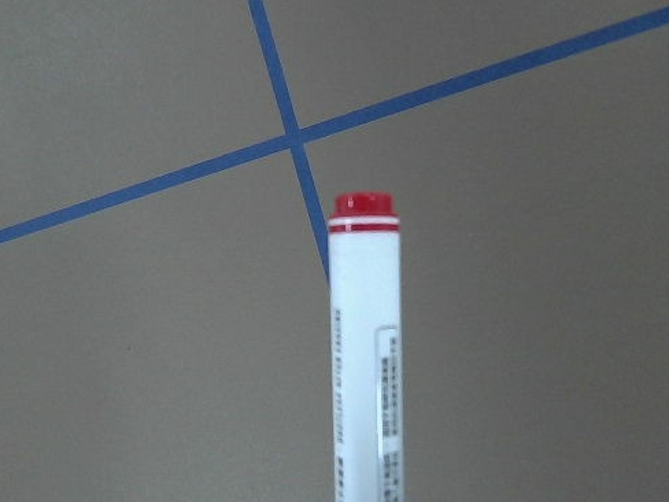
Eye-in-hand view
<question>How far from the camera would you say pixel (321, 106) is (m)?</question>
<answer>0.44 metres</answer>
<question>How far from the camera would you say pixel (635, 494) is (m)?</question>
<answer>0.42 metres</answer>
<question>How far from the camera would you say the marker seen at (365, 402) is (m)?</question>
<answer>0.12 metres</answer>
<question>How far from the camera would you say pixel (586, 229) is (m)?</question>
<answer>0.41 metres</answer>
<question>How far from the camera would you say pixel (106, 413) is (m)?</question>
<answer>0.49 metres</answer>
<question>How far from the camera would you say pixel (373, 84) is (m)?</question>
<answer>0.43 metres</answer>
